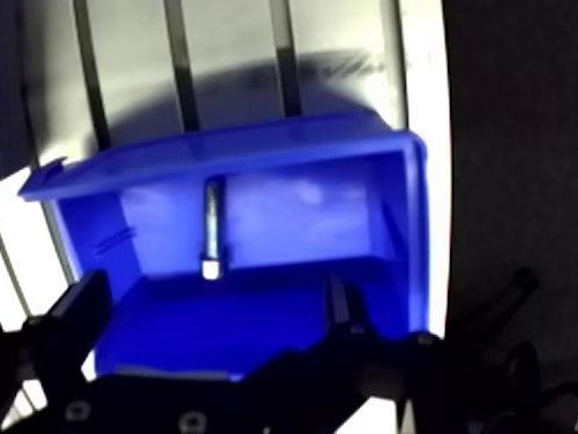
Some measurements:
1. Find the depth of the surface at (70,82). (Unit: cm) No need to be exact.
The surface at (70,82) sits about 20 cm away.
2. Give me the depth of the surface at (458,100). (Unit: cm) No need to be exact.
About 106 cm.
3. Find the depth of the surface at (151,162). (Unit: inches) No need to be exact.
It's roughly 6 in from the lens.
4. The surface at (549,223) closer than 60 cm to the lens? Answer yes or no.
no
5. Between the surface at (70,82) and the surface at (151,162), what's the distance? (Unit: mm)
Around 96 mm.
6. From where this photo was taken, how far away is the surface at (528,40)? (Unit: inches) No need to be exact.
I'd estimate 39 in.
